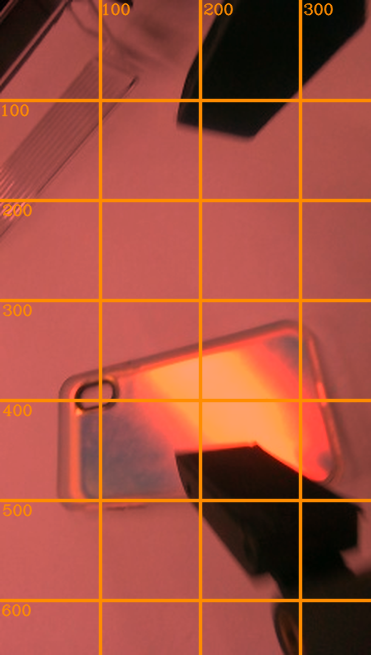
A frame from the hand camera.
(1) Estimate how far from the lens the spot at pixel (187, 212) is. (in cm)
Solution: 21.8 centimetres
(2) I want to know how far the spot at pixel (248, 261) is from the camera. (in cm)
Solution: 18.7 centimetres
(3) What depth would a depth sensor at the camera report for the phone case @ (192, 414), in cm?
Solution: 17.3 centimetres
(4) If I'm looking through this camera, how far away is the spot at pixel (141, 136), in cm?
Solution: 26.4 centimetres
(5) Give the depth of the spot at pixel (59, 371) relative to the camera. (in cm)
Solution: 22.5 centimetres
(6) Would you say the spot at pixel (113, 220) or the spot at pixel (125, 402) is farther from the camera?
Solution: The spot at pixel (113, 220)
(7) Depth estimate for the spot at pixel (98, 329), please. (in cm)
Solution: 22.1 centimetres
